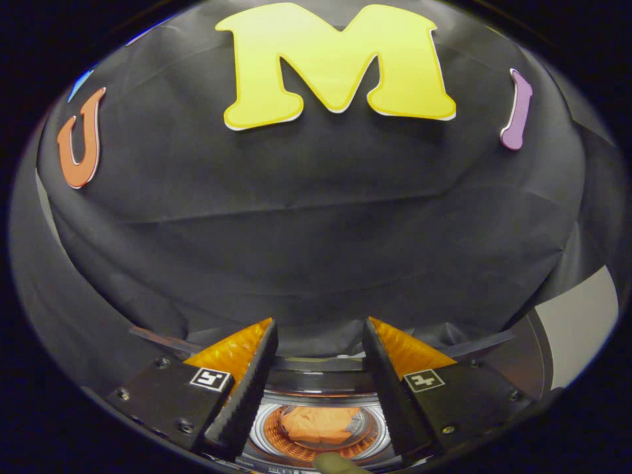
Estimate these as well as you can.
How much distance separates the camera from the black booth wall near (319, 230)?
About 16.6 inches.
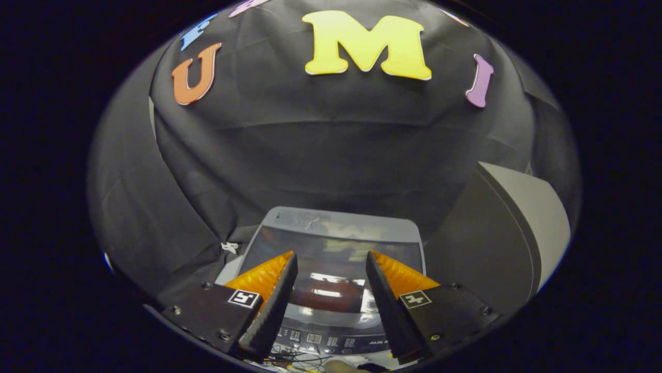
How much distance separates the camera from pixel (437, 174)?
About 23.7 inches.
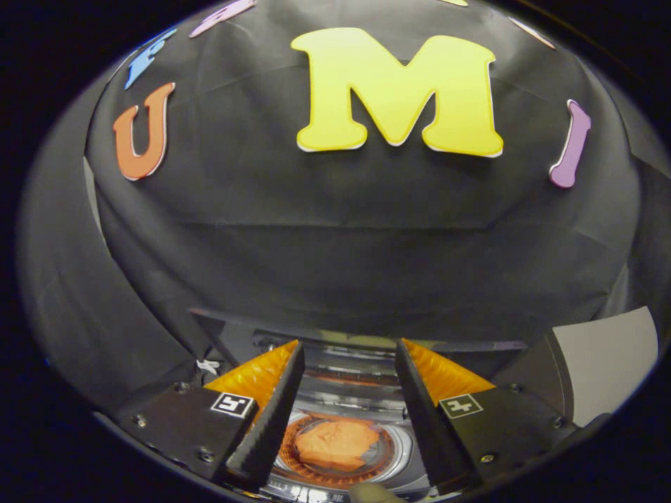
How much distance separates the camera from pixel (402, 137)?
About 12.1 inches.
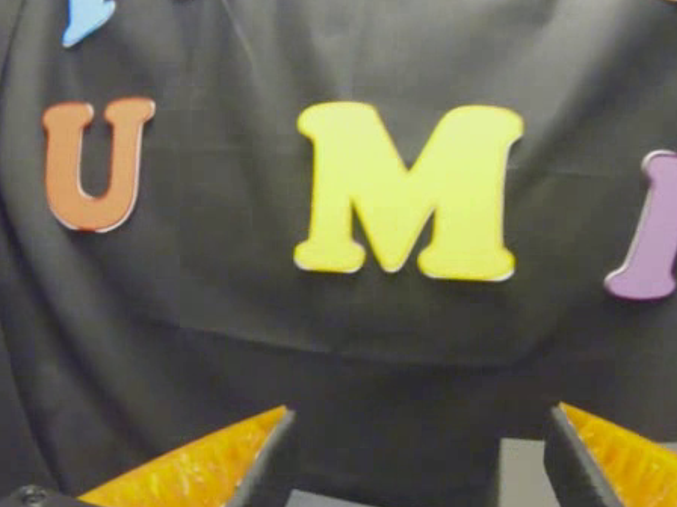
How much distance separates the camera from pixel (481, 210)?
About 28.6 inches.
